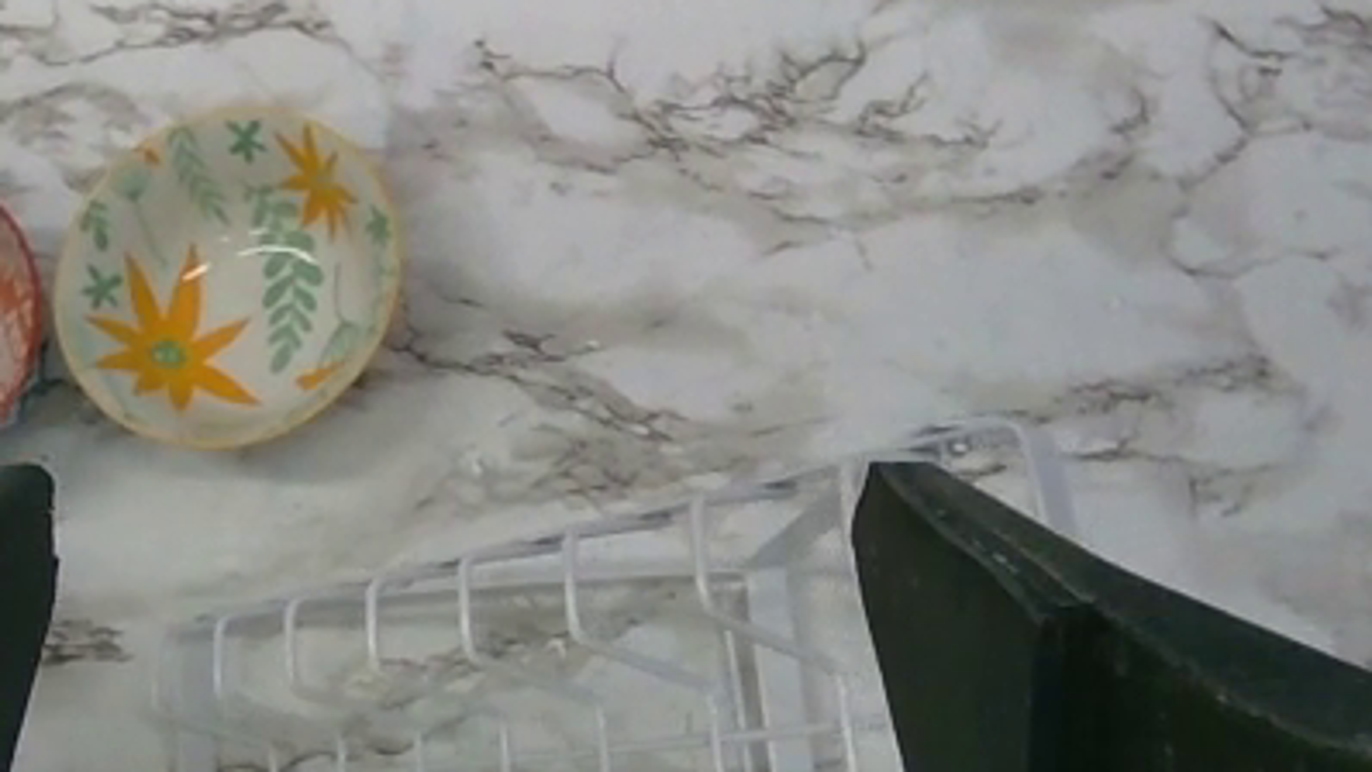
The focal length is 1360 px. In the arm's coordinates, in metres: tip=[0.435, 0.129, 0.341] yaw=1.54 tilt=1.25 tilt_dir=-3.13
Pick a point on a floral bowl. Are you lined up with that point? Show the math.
Floral bowl: at (229, 263)
Going straight down, the gripper lands at: (612, 718)
Gap right in the image ≈ -0.135 m
Gap up in the image ≈ 0.164 m
Image right, in the arm's axes = (cos(yaw), sin(yaw)) = (cos(1.54), sin(1.54)) = (0.031, 1.000)
Image up, in the arm's axes = (-sin(yaw), cos(yaw)) = (-1.000, 0.031)
Move = gap right · image right + gap up · image up = -0.135 · (0.031, 1.000) + 0.164 · (-1.000, 0.031) = (-0.168, -0.130) m
Target = tip + move = (0.435, 0.129) + (-0.168, -0.130) = (0.267, -0.001) m
Distance to move = √((-0.168)² + (-0.130)²) = 0.212 m
Lined up (within 0.02 m)? 0.212 ≥ 0.02, so no
